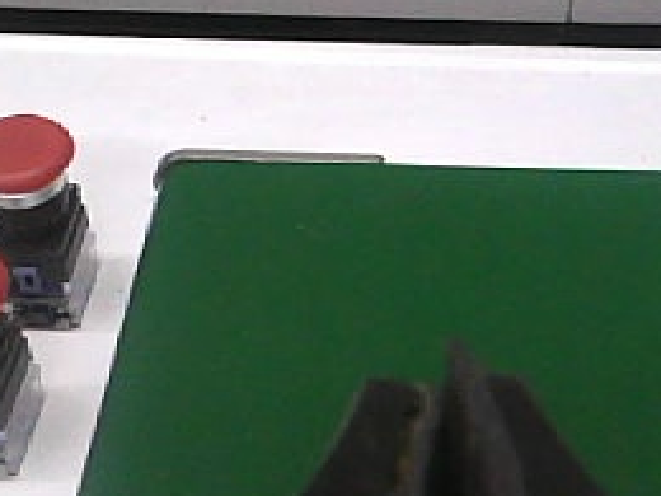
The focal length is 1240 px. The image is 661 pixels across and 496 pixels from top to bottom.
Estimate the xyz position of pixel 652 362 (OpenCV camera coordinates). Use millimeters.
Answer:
(96, 34, 370)

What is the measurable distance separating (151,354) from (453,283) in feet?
0.31

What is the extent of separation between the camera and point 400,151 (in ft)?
1.79

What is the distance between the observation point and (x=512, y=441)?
0.10 metres

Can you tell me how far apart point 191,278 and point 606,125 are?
23.6 cm

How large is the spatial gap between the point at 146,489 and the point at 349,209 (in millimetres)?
121

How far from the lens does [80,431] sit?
17.75 inches

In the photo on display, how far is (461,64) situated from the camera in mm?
590

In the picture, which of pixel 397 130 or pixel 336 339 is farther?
pixel 397 130

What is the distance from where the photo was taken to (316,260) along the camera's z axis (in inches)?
15.99

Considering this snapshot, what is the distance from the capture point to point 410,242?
410mm

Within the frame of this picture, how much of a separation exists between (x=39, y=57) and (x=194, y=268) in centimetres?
23.7

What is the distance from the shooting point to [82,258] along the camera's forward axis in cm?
48.3

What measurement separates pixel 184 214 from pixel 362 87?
180mm

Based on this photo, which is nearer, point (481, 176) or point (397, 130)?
point (481, 176)

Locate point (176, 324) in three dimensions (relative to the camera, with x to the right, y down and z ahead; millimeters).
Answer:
(-47, 23, 390)

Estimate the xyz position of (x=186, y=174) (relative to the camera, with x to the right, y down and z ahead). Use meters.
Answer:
(-0.050, -0.026, 0.437)

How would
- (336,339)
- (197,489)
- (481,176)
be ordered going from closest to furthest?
(197,489)
(336,339)
(481,176)

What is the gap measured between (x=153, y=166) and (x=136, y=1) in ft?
0.35

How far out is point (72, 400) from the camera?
461 millimetres

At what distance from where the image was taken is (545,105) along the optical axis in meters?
0.57

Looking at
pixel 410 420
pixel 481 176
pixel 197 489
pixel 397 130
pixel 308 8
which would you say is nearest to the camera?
pixel 410 420

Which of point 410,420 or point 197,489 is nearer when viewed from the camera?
point 410,420
